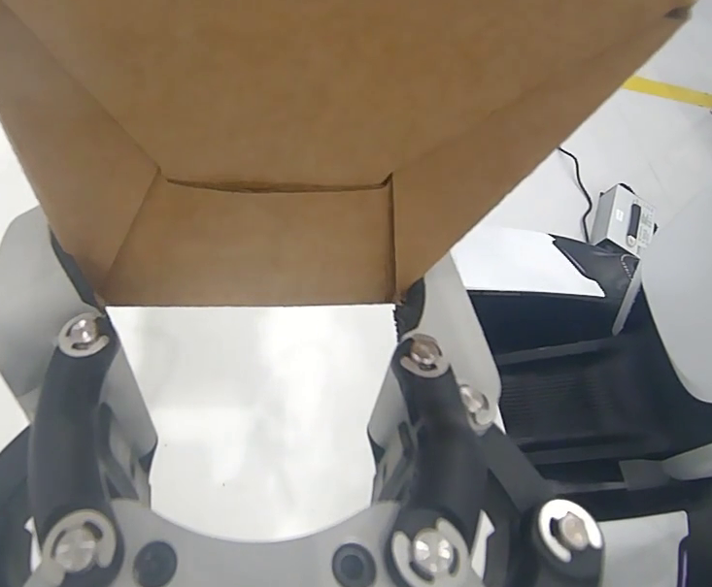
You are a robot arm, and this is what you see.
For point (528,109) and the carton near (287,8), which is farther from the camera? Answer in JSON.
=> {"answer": "point (528,109)"}
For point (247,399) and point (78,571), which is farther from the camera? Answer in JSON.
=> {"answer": "point (247,399)"}
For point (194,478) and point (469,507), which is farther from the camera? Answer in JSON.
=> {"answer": "point (194,478)"}
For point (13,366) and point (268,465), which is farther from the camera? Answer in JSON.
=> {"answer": "point (268,465)"}
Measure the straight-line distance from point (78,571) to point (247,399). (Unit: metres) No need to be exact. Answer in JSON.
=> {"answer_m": 0.25}
